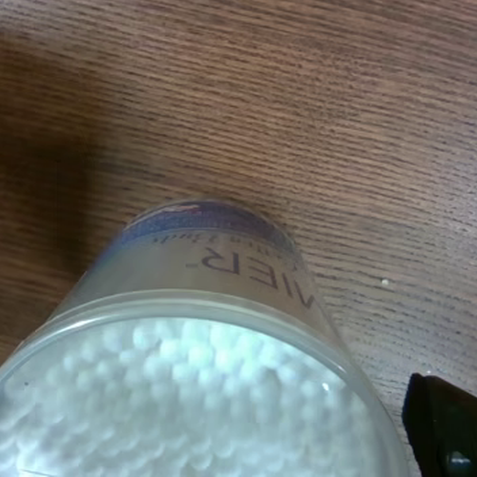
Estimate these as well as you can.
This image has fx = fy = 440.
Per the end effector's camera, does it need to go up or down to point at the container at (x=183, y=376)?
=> up
